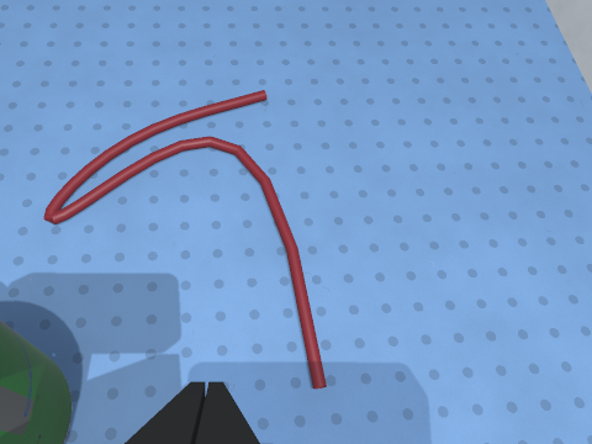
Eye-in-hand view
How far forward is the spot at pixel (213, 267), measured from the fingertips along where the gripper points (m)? 0.123 m
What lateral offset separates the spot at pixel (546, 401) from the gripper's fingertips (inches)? Right by 6.3 in
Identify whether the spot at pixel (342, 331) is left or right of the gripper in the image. Right
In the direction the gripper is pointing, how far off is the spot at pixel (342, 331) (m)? 0.108 m
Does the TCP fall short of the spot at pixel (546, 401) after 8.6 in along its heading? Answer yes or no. No
